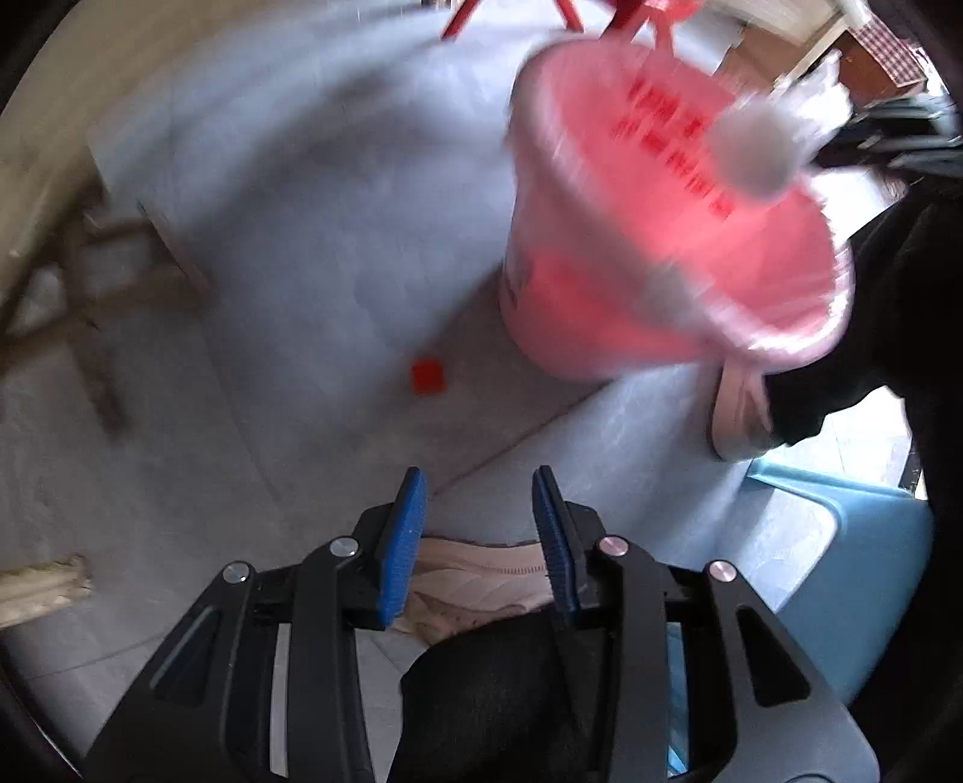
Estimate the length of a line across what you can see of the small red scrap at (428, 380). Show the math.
Physical size ≈ 3.9 cm
Edge pixels: (426, 356), (430, 395)
Size in pixels = sqrt((430 - 426)^2 + (395 - 356)^2) = 39 px
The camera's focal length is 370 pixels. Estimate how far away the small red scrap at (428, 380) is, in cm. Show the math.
Depth = focal length * physical size / size in pixels = 370 * 3.9 / 39 = 37.0 cm
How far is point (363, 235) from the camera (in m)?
0.389
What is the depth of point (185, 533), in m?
0.328
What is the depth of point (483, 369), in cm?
37.4
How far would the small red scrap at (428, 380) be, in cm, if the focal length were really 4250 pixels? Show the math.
Depth = focal length * physical size / size in pixels = 4250 * 3.9 / 39 = 425.0 cm
